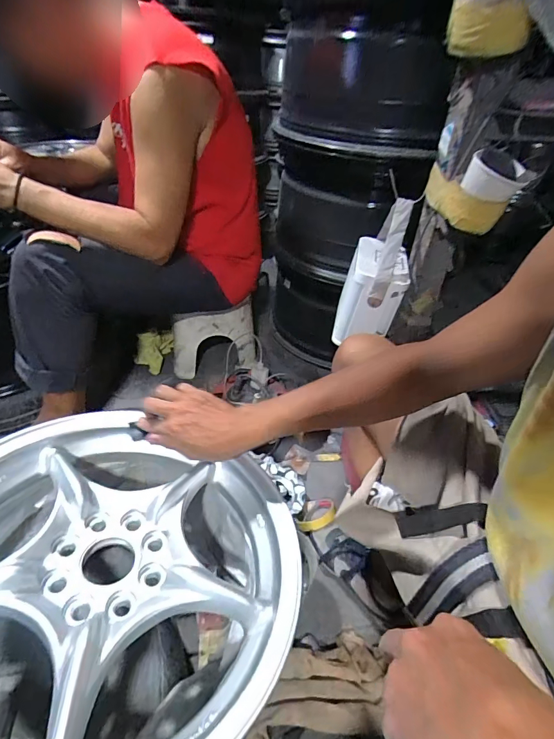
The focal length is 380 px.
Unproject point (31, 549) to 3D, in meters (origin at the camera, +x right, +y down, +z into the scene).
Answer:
(-0.259, 0.190, 0.405)

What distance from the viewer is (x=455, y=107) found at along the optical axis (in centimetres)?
56.3

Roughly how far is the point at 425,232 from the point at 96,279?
1.918ft

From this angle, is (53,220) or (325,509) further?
(325,509)

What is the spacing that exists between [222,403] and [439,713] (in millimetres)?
381

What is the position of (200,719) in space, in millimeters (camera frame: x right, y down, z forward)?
(-66, 301, 330)

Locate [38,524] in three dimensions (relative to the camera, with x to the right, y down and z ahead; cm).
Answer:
(-33.6, 21.9, 54.1)

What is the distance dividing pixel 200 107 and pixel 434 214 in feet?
1.419

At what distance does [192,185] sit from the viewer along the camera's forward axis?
29.13 inches

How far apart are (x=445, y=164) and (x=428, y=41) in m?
0.364

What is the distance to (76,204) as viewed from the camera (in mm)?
646

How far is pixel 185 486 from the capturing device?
1.598ft

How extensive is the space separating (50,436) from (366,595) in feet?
1.786

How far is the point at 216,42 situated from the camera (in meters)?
1.078

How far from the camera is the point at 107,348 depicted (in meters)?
1.050

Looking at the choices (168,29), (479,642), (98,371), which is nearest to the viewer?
(479,642)

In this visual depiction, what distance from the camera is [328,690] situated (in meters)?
0.560

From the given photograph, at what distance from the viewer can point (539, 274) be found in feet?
0.890

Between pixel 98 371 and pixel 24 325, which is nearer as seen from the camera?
pixel 24 325

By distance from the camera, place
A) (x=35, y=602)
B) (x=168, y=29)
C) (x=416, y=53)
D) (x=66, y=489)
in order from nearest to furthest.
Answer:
(x=35, y=602)
(x=66, y=489)
(x=168, y=29)
(x=416, y=53)

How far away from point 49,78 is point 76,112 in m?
0.115

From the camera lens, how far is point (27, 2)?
67.2 cm

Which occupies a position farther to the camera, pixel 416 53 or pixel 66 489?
pixel 416 53
